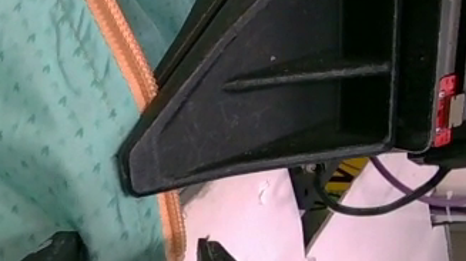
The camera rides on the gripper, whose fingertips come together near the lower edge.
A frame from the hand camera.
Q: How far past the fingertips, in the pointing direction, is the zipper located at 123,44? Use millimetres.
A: 36 mm.
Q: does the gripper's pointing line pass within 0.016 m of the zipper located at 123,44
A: Nope.
